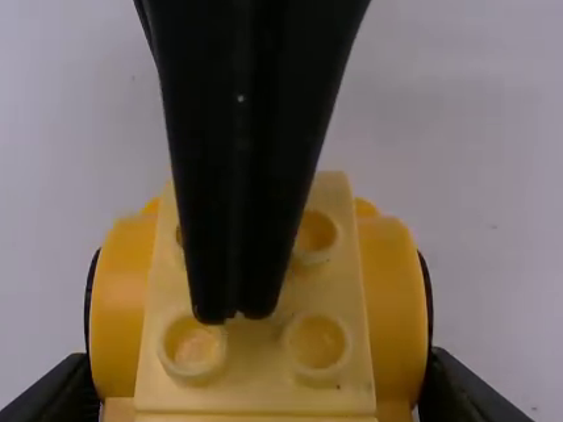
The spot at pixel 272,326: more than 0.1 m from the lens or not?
No
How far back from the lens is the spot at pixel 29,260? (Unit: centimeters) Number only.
11.9
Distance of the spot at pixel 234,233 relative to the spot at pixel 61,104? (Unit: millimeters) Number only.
114
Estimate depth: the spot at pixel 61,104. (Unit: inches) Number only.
5.8
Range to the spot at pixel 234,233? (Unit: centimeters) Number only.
5.6
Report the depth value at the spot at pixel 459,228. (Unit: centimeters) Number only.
12.8
